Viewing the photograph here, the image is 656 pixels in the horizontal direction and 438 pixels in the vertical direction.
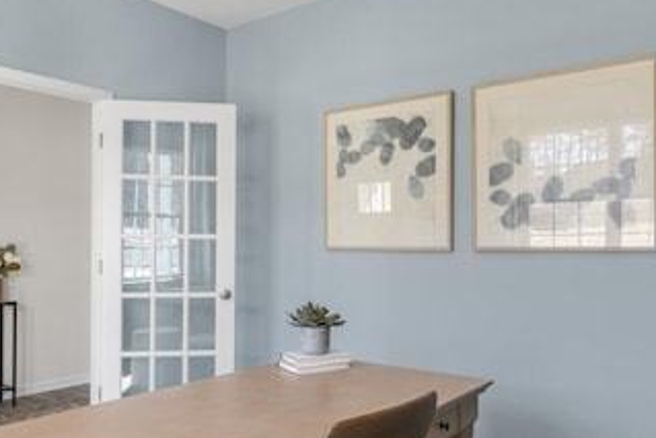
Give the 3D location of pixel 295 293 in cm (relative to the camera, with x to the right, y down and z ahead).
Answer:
(-21, 46, 381)

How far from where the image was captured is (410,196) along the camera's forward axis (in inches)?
130

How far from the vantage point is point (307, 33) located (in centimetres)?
381

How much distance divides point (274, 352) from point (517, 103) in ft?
6.81

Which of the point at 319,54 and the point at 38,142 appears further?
the point at 38,142

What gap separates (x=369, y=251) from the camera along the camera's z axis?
3471 mm

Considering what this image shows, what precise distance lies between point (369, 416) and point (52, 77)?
2806mm

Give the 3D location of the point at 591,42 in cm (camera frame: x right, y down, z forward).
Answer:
(115, -77, 279)

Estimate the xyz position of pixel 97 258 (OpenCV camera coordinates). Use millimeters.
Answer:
(-1338, 230, 3566)

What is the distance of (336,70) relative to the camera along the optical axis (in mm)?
3668

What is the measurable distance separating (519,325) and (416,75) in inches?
54.9

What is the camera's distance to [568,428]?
9.11 feet

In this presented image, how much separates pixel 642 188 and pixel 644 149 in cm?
16

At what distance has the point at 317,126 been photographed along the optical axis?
3.74 meters

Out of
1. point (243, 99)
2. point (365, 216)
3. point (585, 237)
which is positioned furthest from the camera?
point (243, 99)

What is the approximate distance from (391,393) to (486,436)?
1.42m

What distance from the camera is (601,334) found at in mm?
2707

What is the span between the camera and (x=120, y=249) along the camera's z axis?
3520 millimetres

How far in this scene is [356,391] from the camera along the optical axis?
6.13ft

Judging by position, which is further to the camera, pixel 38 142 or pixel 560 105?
pixel 38 142

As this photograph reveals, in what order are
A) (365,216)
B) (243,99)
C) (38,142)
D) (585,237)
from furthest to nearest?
(38,142), (243,99), (365,216), (585,237)

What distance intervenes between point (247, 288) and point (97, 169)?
1189 millimetres

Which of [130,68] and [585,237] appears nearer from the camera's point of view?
[585,237]
